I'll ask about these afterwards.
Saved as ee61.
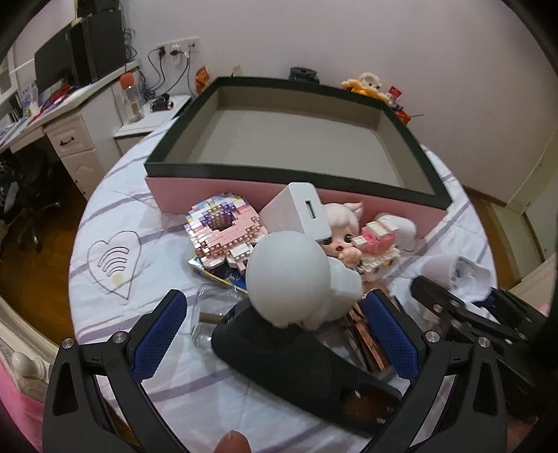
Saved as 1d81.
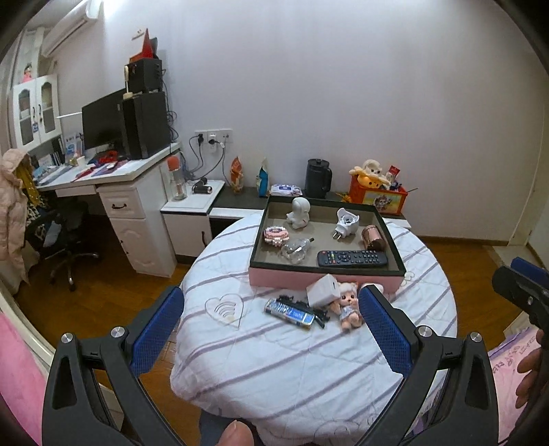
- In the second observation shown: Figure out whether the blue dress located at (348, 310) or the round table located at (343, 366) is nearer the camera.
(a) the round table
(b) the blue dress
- a
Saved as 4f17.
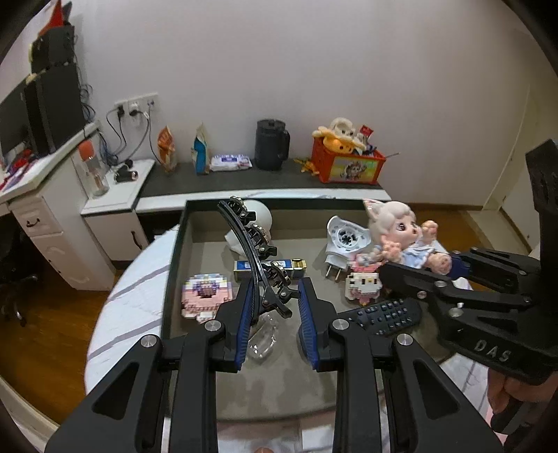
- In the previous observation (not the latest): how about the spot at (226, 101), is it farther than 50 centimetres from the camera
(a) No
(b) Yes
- b
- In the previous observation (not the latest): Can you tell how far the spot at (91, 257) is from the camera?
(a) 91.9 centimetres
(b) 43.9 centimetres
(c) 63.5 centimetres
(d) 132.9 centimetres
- d
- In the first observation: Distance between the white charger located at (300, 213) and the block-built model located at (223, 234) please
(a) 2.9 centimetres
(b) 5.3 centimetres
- b
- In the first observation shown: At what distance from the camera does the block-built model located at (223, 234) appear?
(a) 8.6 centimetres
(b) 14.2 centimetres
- b
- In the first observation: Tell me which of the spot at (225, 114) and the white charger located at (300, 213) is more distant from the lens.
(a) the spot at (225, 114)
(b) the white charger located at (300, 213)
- a
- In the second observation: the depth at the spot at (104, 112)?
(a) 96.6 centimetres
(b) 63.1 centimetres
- a
